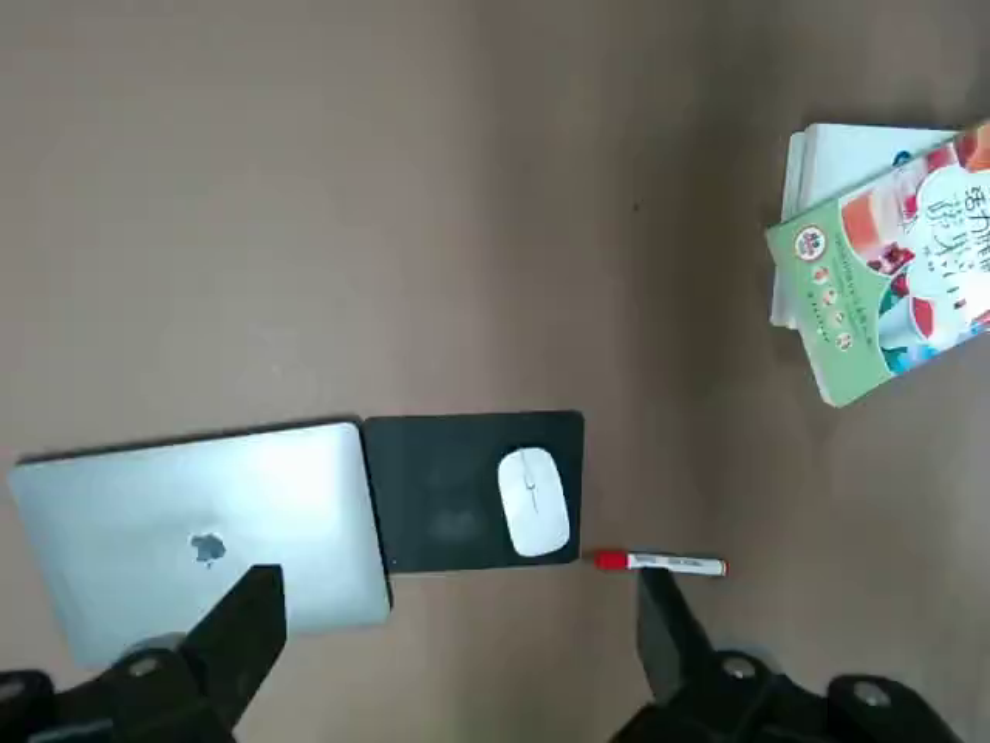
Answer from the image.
Camera view: the black mousepad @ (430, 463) left or right of the gripper? left
How far ahead, along the approach direction, is the black mousepad from the gripper fingers in centimetres? 40.2
